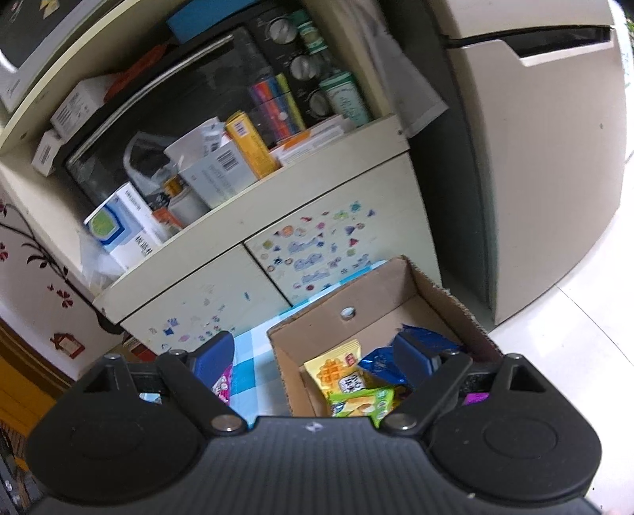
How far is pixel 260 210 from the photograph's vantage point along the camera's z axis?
14.80 inches

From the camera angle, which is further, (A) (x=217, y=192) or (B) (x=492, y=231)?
(B) (x=492, y=231)

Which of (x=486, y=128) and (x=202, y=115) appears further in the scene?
(x=202, y=115)

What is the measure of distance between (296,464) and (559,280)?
76.3 centimetres

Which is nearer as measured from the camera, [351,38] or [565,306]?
[351,38]

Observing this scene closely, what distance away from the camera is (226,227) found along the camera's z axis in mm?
377

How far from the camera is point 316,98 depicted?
383 millimetres

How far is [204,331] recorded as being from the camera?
46.2 centimetres

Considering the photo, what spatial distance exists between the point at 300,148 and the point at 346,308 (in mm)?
210

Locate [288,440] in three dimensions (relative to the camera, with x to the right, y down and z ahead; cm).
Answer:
(-0.5, 3.4, 5.1)

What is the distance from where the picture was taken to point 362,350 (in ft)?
1.140

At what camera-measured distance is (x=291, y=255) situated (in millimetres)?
422

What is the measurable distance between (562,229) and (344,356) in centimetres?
47.9

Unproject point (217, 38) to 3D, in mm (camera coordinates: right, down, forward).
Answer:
(-132, -313, 299)

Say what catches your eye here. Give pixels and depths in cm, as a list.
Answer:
- cream cabinet (337, 222): 41.2 cm
- yellow waffle packet (337, 372): 32.0 cm
- blue foil packet (383, 366): 27.3 cm
- cardboard box (380, 293): 35.2 cm
- green packet (362, 402): 25.8 cm

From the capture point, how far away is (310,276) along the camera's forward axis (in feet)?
1.483

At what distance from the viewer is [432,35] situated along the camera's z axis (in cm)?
26.0

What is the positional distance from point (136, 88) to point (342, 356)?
1.482ft
